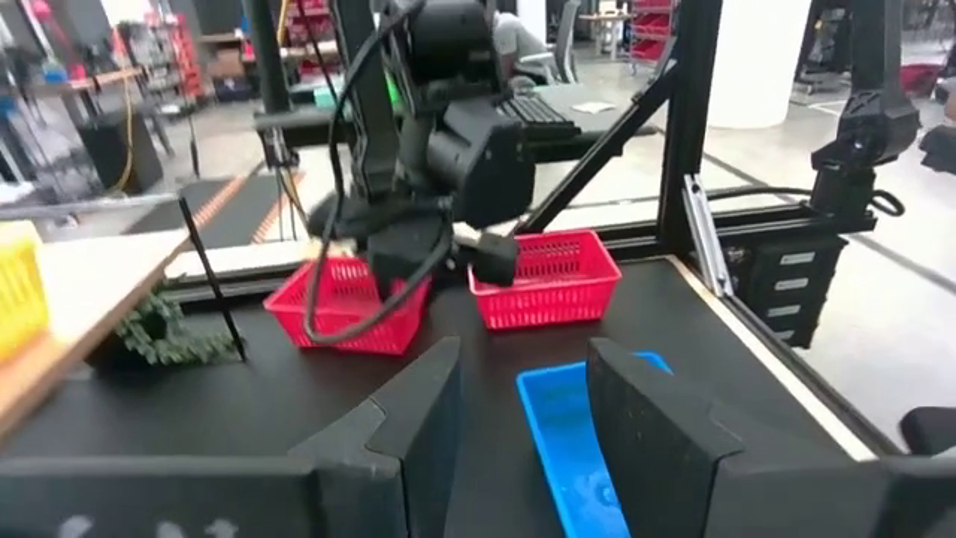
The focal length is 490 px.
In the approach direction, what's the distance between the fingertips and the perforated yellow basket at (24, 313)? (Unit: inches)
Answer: Around 6.8 inches forward.
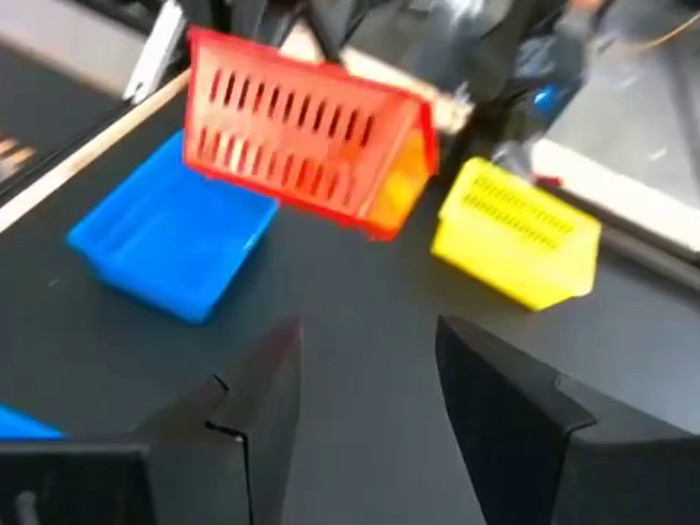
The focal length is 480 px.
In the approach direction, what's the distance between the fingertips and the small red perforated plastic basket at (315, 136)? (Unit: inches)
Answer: Around 3.7 inches forward.
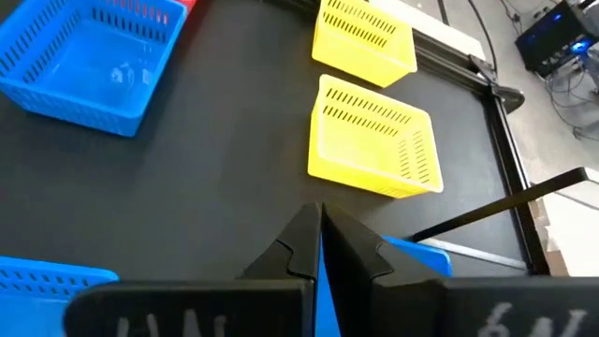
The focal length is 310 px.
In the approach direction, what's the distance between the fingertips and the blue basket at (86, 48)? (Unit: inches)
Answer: Around 9.2 inches forward.
